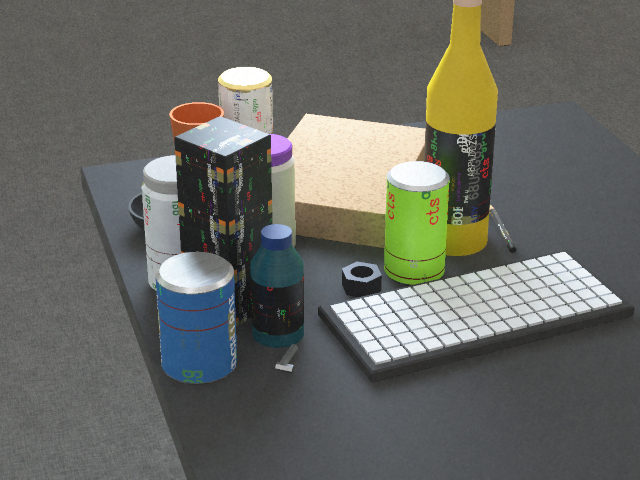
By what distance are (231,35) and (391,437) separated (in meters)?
3.170

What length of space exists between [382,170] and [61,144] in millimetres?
2124

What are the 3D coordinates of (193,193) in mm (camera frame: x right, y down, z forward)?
(-125, -46, 1340)

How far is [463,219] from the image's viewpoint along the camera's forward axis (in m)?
1.493

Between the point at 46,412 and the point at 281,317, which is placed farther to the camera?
the point at 46,412

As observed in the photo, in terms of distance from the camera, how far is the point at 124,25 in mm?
4348

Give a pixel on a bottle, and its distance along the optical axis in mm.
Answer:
(463, 130), 1439 mm

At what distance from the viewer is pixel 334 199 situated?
153.9cm

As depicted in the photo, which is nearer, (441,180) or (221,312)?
(221,312)

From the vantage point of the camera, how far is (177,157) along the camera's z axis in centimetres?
133.5

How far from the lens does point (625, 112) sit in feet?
12.335

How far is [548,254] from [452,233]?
108 mm

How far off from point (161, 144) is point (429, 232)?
2.235m

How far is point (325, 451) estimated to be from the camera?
47.76 inches

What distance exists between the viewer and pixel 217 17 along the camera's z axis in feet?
14.477

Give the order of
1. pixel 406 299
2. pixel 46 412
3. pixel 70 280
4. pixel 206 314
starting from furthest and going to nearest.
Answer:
pixel 70 280 > pixel 46 412 > pixel 406 299 > pixel 206 314

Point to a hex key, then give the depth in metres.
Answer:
[286,359], 1.326 metres

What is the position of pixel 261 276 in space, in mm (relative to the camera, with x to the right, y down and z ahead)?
(-57, 36, 1320)

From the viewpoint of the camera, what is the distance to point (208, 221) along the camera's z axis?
4.403ft
